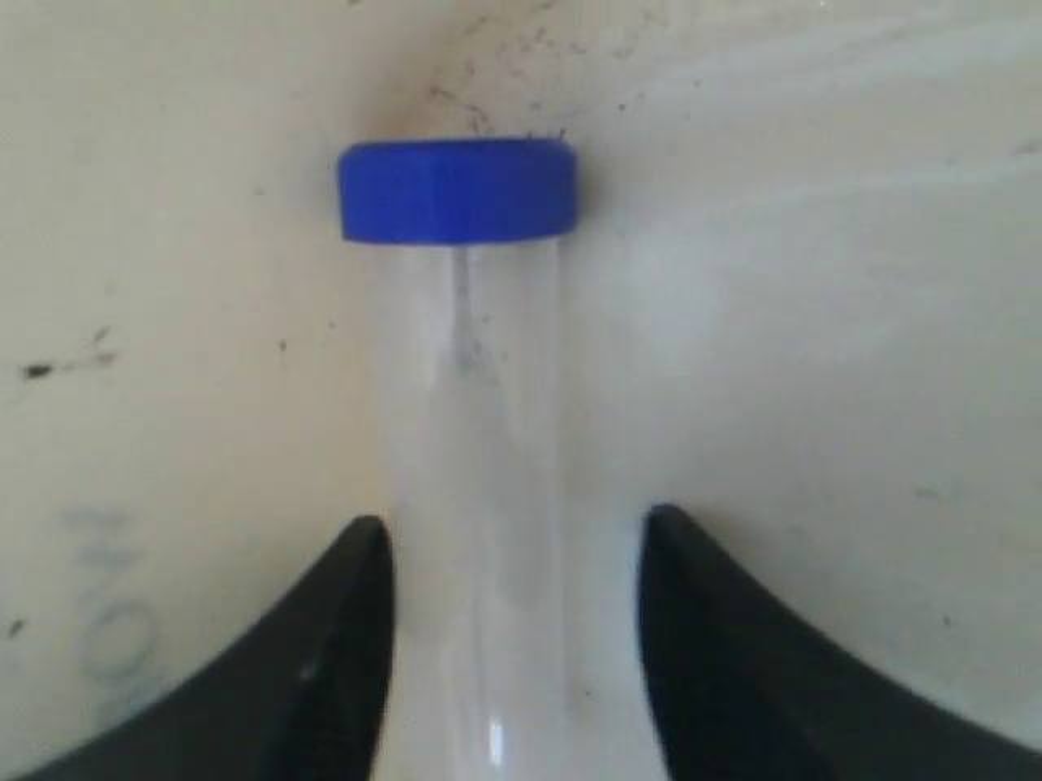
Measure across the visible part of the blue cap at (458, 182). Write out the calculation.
Physical size ≈ 1.2 cm
Opposite edges: (457, 141), (460, 245)
Size in the image = sqrt((460 - 457)^2 + (245 - 141)^2) = 104 px
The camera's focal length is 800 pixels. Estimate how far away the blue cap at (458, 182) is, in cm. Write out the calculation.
Distance from the camera = focal length * physical size / size in the image = 800 * 1.2 / 104 = 9.2 cm
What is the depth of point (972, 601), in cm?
9.7
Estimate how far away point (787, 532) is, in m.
0.11
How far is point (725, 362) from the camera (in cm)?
10.5
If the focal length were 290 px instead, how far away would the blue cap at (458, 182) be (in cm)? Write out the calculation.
Distance from the camera = focal length * physical size / size in the image = 290 * 1.2 / 104 = 3.3 cm
